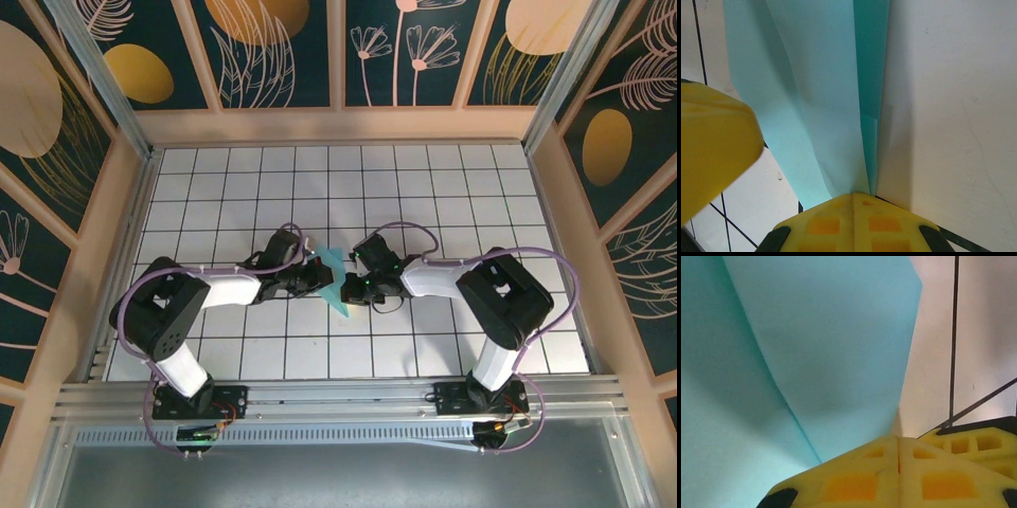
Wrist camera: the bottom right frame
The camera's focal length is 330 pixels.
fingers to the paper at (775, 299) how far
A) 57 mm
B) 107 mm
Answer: A)
